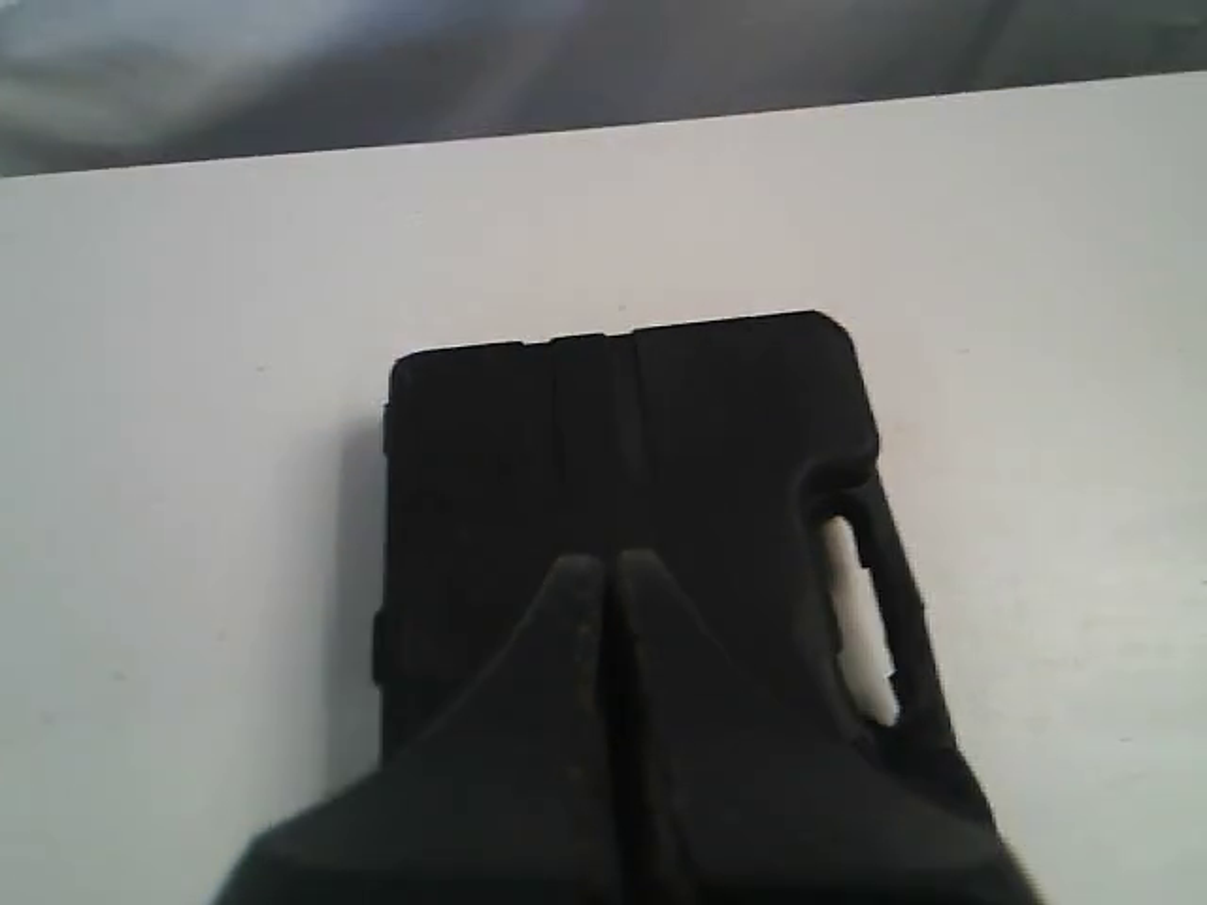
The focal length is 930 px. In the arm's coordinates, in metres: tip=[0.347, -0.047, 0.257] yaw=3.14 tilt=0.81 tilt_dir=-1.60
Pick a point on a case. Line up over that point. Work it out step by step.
Case: at (642, 462)
Spot straight below the gripper: (583, 798)
Offset right in the picture: about 0.023 m
Offset up in the picture: about 0.127 m
Picture right, in the arm's axes = (cos(yaw), sin(yaw)) = (cos(3.14), sin(3.14)) = (-1.000, 0.002)
Picture up, in the arm's axes = (-sin(yaw), cos(yaw)) = (-0.002, -1.000)
Move = offset right * picture right + offset up * picture up = 0.023 * (-1.000, 0.002) + 0.127 * (-0.002, -1.000) = (-0.023, -0.127) m
New position = tip + move = (0.347, -0.047) + (-0.023, -0.127) = (0.324, -0.174) m
Length of the move = sqrt((-0.023)^2 + (-0.127)^2) = 0.129 m
Already lined up (within 0.02 m)? 0.129 >= 0.02, so no
